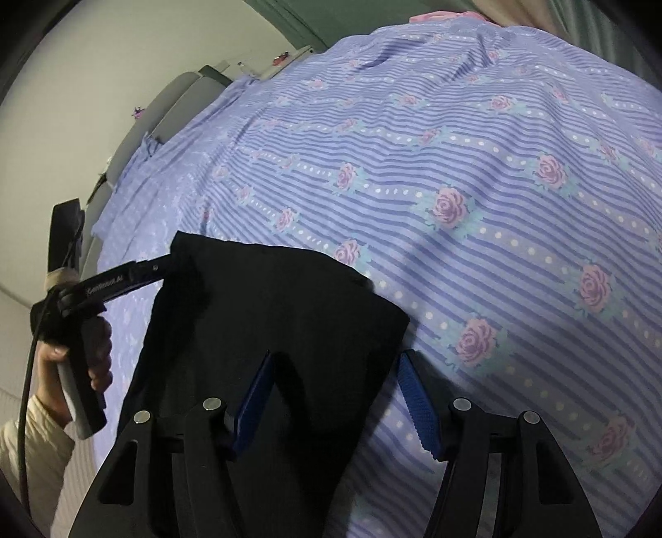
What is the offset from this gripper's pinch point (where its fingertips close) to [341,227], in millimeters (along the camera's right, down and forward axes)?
(3, -72, 28)

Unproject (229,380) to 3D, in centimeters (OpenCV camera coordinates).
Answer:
(-7.0, 6.4, 15.0)

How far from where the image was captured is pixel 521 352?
0.08 metres

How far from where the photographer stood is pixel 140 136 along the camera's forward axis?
96.9 centimetres

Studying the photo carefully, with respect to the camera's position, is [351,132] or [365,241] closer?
[365,241]

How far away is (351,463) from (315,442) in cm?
2.1

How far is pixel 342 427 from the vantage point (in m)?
0.11

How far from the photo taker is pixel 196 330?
0.618 feet

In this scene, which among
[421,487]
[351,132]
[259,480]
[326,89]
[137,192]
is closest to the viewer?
[421,487]

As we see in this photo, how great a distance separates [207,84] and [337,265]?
165.7cm

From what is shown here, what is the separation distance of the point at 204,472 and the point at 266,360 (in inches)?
2.50

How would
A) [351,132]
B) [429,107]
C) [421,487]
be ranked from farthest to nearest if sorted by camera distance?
1. [351,132]
2. [429,107]
3. [421,487]

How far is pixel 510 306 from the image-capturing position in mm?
91

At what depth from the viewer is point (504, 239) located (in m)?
0.10

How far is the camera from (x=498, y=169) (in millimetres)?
112

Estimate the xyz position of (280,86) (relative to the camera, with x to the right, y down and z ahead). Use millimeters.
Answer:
(-112, -408, 400)

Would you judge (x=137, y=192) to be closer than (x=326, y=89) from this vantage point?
No

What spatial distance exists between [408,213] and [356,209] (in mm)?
35

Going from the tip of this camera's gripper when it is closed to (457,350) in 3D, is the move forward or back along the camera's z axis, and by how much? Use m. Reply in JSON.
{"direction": "back", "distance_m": 0.032}

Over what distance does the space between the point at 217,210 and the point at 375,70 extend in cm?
26.4

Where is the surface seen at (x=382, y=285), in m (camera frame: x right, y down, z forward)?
(0.024, 0.001, 0.128)

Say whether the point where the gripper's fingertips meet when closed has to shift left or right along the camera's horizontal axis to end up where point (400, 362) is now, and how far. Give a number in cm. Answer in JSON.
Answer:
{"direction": "right", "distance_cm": 2.8}

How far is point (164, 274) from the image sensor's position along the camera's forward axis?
0.651ft

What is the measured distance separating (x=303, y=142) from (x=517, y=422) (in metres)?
0.27

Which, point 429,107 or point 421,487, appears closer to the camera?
point 421,487

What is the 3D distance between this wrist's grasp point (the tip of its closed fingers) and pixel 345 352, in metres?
0.01

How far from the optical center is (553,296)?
80mm
